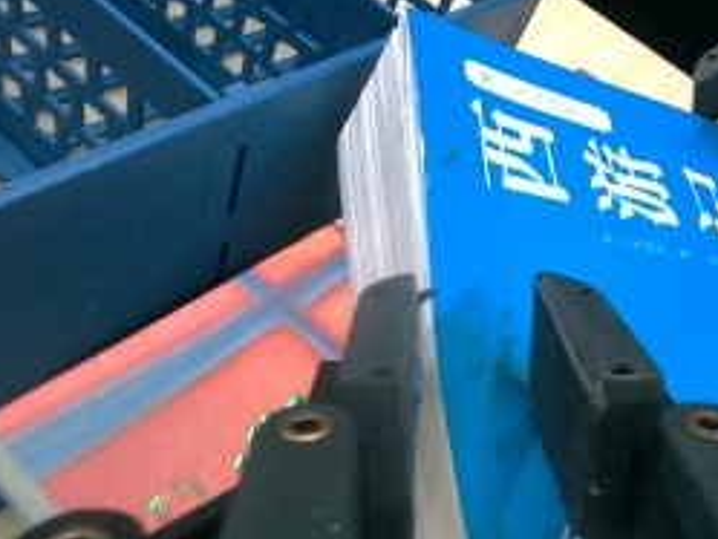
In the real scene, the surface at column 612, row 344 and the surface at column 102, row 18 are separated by 6.1 inches, point to point.
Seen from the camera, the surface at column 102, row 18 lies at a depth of 6.7 inches.
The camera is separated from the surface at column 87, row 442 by 4.2 inches.
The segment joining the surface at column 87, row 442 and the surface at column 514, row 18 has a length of 8.2 inches.
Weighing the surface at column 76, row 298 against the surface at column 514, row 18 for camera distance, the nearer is the surface at column 76, row 298.
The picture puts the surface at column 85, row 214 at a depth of 5.0 inches.
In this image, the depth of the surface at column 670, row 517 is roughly 2.4 inches.
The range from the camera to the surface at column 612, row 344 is 2.9 inches.
